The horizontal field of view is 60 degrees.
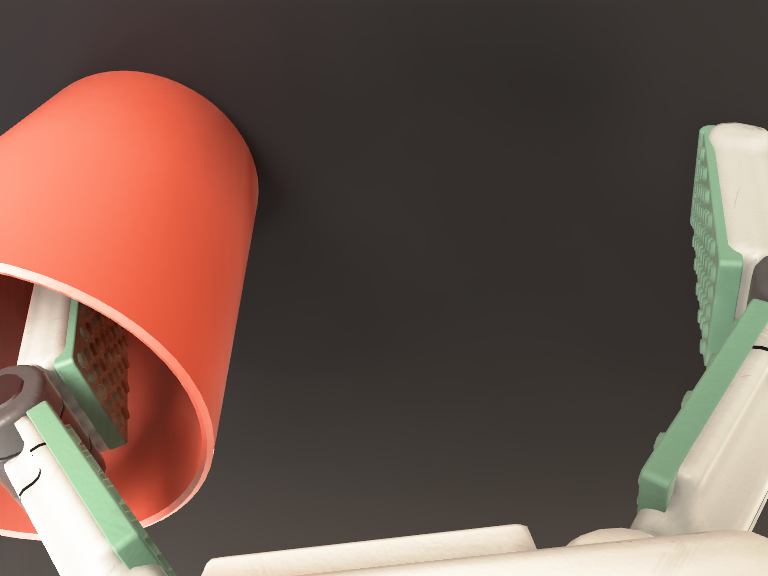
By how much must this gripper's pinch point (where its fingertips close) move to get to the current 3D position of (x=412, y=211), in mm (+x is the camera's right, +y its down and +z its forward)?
(7, -7, 35)

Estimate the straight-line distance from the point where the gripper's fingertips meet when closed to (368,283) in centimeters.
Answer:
5.2

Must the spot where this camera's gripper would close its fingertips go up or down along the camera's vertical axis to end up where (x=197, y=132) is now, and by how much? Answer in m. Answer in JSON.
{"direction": "up", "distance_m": 0.021}

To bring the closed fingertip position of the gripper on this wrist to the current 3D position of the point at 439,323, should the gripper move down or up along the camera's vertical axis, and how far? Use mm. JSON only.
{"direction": "down", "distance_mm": 27}

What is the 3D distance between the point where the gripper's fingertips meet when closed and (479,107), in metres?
0.043

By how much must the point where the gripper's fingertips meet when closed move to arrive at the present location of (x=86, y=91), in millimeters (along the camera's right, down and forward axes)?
(-69, -30, -6)

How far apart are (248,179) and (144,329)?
77mm

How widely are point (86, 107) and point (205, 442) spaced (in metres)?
0.078

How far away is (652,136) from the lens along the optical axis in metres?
0.179

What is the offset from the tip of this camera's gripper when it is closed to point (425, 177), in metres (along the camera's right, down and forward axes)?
(0.011, -0.016, 0.028)

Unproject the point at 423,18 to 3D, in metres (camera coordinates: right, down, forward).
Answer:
(0.009, -0.065, 0.160)

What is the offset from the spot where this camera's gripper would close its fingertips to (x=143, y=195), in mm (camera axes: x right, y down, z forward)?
(-45, -2, -35)

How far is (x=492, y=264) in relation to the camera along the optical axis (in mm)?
204

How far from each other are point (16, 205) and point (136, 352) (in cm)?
7.2

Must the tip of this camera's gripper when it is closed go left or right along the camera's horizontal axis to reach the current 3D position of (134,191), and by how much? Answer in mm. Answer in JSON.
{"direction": "left", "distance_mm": 47}

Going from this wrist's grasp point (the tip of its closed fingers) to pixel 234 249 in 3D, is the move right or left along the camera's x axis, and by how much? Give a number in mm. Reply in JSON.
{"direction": "left", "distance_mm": 34}

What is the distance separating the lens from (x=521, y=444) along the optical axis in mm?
255

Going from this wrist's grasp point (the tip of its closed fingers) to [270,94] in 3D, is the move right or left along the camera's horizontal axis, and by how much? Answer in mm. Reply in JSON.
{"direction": "left", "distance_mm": 30}

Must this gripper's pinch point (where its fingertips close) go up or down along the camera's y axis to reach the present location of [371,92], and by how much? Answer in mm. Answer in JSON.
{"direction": "up", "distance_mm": 35}

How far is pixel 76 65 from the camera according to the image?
16.6cm
